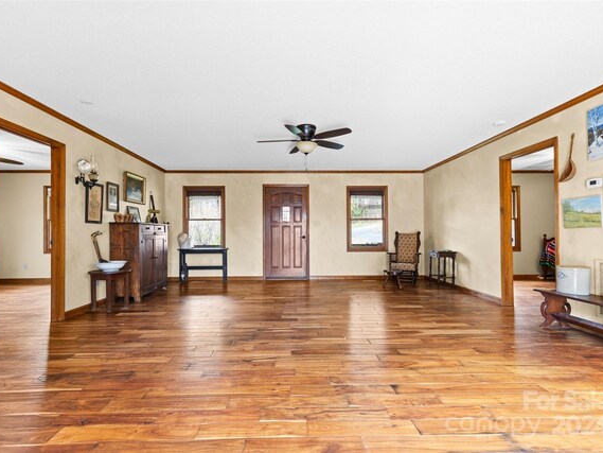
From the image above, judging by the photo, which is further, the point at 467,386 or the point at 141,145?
the point at 141,145

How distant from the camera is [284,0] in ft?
6.85

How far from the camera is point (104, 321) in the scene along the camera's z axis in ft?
13.4

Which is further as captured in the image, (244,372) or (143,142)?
(143,142)

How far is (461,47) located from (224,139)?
3.55m

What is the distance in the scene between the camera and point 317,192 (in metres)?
7.96

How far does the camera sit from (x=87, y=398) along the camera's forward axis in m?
2.17

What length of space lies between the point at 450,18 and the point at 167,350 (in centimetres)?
342

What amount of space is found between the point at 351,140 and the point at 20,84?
4066mm

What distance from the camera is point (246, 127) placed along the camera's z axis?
15.3 ft

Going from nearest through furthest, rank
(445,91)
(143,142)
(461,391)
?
(461,391) < (445,91) < (143,142)

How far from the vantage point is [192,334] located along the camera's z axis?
3569 millimetres

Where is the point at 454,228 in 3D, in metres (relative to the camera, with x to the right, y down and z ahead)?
(2.89, 0.04, 6.61)

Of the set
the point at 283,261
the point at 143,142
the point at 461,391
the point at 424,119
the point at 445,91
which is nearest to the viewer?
the point at 461,391

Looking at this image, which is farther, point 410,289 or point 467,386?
point 410,289

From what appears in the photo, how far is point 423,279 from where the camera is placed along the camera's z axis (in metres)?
7.78

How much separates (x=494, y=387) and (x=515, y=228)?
6.89 m

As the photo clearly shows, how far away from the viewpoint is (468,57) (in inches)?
111

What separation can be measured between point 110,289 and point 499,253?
563 centimetres

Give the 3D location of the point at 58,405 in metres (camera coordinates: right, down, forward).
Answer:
(-1.49, 1.10, 2.08)

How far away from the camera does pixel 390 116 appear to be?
4246 millimetres

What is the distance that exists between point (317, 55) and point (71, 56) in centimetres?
197

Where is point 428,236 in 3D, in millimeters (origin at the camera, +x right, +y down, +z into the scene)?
(2846, 213, 7785)
